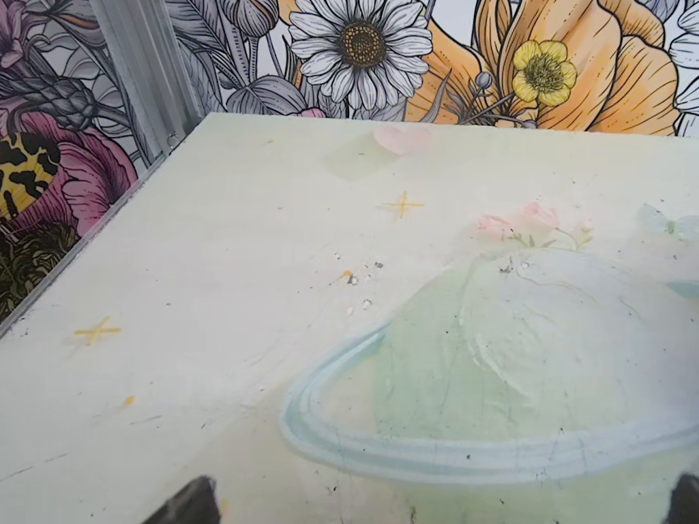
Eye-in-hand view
**Question:** Can you see whether the surface at (391, 396) or the surface at (519, 26) is farther from the camera? Answer in a sentence.
**Answer:** Of the two, the surface at (391, 396) and the surface at (519, 26), the farther is the surface at (519, 26).

**Question:** How far off is the surface at (538, 372) from whoever took this picture, in centimeters? A rough figure will do. Answer in a sentence.
**Answer:** Seen from the camera, the surface at (538, 372) lies at a depth of 23 cm.

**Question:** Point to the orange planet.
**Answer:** This image doesn't seem to have an orange planet in it.

